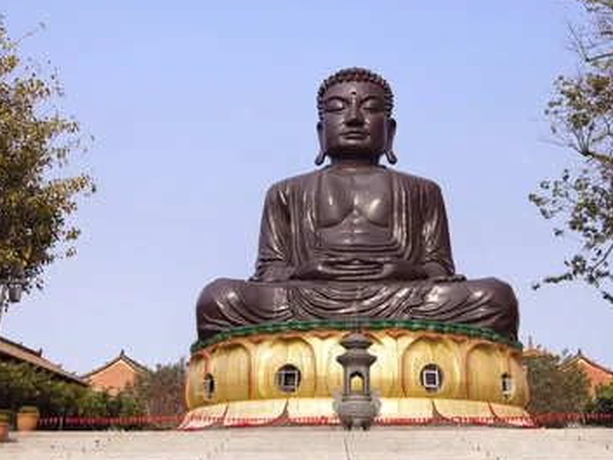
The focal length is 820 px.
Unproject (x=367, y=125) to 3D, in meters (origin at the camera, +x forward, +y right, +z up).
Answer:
(21.35, 1.60, 2.73)

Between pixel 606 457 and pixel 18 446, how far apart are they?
28.1 feet

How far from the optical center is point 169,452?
11.2m

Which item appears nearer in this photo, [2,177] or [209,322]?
[2,177]

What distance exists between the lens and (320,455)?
10271 millimetres

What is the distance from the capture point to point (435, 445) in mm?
11409

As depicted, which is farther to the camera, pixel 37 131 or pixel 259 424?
pixel 259 424

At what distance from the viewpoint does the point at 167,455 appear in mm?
10775

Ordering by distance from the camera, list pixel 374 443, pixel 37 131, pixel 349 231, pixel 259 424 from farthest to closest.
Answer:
pixel 349 231 > pixel 259 424 > pixel 37 131 > pixel 374 443

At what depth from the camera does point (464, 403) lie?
16.7 meters

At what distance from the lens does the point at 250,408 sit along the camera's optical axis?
1674cm

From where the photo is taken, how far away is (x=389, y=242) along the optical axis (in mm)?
19771

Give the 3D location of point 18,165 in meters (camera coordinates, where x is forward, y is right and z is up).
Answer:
(13.27, -4.57, 1.02)

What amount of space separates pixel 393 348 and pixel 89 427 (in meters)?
17.5

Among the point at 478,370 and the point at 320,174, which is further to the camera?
the point at 320,174

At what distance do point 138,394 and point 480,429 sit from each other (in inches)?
1076

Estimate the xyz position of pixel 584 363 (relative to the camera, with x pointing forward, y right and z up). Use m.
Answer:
(47.33, 16.28, -7.84)

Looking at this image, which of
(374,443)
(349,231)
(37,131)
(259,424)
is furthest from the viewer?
(349,231)

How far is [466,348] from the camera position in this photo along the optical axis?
17.1 m

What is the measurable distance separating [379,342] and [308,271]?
111 inches

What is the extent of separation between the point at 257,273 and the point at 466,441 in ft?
31.8

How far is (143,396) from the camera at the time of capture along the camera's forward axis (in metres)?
38.3

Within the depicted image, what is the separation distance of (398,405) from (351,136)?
7834mm
